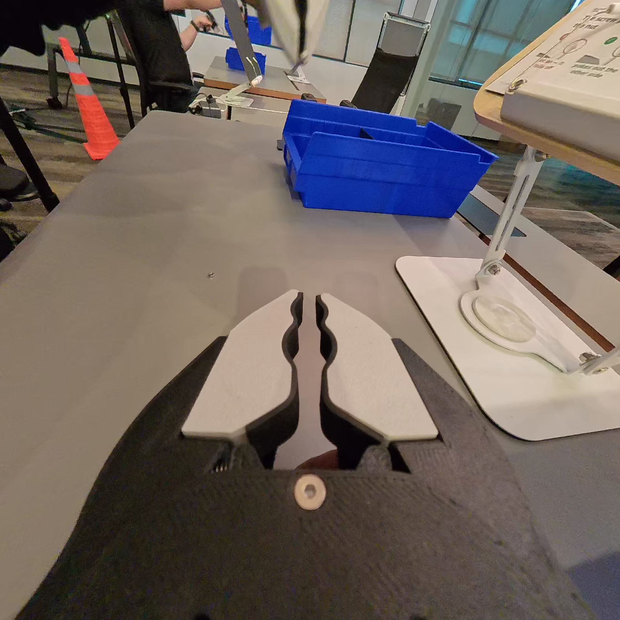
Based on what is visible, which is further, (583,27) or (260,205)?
(260,205)

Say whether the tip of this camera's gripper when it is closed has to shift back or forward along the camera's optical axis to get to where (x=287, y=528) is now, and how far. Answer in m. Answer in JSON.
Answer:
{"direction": "back", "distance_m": 0.099}

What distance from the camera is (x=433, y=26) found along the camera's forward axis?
148.48 inches

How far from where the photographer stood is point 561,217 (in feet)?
9.722

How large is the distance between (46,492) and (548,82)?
17.15 inches

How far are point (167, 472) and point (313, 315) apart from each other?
195 mm

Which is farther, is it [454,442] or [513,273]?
[513,273]

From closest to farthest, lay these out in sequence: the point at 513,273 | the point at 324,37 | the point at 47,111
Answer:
1. the point at 513,273
2. the point at 47,111
3. the point at 324,37

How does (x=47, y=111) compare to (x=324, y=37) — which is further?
(x=324, y=37)

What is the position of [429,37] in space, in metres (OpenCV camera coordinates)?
(1.766, -4.005, 3.829)

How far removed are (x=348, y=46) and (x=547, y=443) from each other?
5.673 m

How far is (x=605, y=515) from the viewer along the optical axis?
16.6 centimetres

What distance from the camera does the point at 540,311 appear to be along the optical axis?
0.980ft

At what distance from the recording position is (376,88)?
1222 mm

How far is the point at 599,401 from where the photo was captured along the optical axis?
0.224 metres

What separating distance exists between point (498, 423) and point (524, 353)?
96mm

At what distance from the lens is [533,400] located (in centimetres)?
21.4

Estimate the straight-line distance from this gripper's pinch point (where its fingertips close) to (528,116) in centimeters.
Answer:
22.2

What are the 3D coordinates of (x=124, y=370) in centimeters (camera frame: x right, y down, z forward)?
(-13.1, 4.3, 18.3)

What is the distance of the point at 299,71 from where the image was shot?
2.219 meters

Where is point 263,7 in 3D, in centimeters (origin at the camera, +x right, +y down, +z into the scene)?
(-3.6, -23.5, 20.2)

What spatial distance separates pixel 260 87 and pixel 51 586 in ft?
6.947

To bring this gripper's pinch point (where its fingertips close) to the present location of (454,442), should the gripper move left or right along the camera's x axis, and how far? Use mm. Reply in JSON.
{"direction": "right", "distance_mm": 35}

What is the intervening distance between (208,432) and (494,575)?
60 mm

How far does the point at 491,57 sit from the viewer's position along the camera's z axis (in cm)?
423.8

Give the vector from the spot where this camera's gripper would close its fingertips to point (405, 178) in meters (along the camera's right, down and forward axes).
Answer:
(0.140, -0.186, 0.238)

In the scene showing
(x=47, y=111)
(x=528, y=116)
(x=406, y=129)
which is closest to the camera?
(x=528, y=116)
